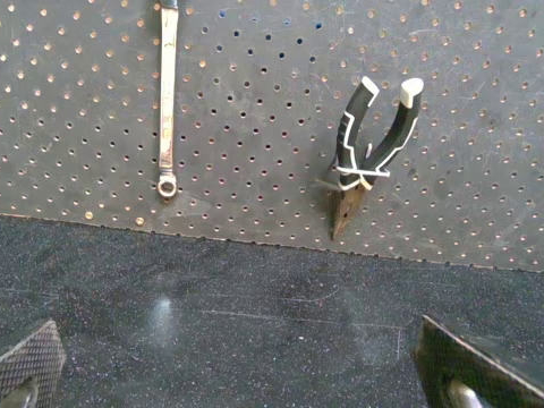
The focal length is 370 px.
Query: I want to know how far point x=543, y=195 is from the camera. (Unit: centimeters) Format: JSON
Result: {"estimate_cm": 38.2}
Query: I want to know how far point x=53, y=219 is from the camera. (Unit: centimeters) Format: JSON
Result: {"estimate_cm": 35.9}
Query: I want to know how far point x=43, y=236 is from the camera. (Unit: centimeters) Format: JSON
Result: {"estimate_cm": 33.9}
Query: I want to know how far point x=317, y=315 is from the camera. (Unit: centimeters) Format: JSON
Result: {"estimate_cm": 31.5}
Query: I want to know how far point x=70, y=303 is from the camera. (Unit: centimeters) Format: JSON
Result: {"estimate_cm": 27.7}
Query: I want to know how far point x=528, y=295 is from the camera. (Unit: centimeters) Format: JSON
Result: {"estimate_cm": 38.8}
